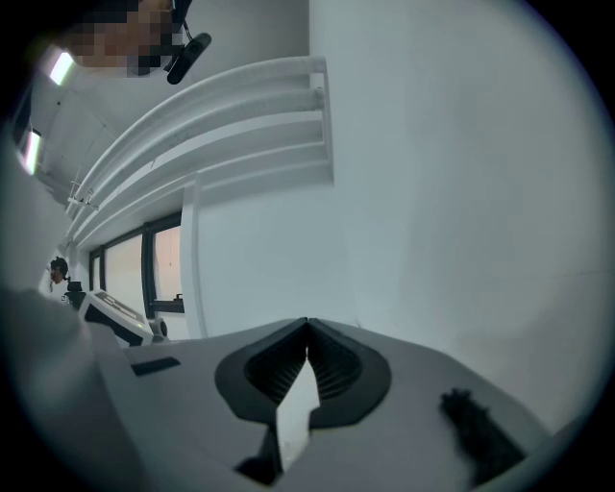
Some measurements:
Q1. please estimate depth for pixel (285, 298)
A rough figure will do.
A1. 0.76 m.

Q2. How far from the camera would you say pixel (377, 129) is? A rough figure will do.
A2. 0.30 m.

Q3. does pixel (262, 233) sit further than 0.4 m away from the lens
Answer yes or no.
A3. Yes.

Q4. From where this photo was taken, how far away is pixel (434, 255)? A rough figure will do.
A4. 0.21 m.

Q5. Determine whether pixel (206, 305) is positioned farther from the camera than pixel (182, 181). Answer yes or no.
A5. No.

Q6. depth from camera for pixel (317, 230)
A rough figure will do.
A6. 0.82 m.

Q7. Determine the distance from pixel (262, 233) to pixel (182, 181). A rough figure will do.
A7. 0.84 m.

